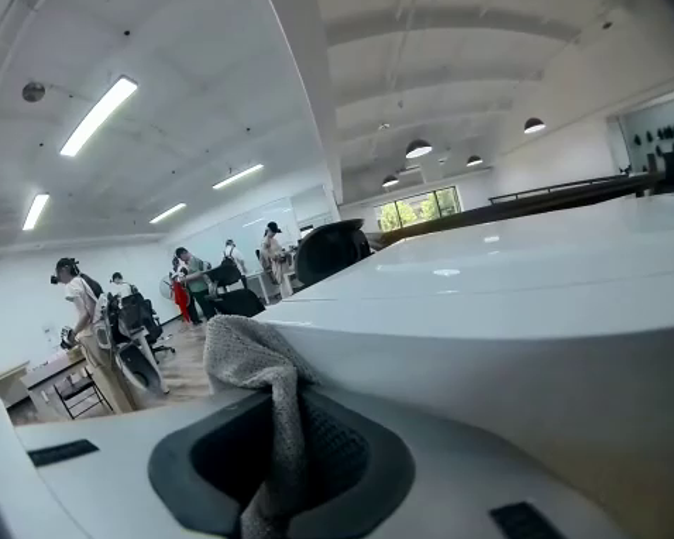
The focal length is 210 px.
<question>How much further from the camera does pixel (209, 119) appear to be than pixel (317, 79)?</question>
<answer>Looks like 1.66 meters.</answer>
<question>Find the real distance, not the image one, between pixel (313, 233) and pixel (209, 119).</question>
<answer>Around 4.07 meters, point to point.</answer>
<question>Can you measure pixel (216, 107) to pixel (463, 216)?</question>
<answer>Looks like 4.08 meters.</answer>
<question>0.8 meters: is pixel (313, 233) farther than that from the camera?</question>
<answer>No</answer>
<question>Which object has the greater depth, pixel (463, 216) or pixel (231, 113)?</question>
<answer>Pixel (231, 113) lies farther out.</answer>
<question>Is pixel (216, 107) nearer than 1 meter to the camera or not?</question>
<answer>No</answer>
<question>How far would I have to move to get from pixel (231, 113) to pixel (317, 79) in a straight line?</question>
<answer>I'd say 2.88 meters.</answer>
